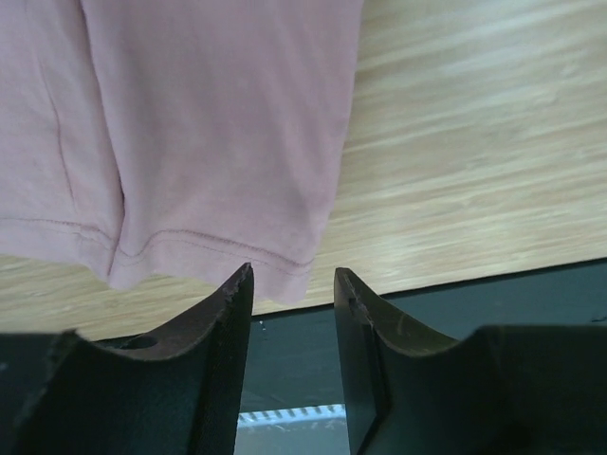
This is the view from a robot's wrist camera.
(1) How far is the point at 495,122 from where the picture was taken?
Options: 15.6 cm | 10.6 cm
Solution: 15.6 cm
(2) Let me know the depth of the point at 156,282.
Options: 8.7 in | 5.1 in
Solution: 8.7 in
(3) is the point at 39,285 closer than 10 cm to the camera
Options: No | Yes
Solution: No
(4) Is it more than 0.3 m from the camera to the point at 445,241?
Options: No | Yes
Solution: No
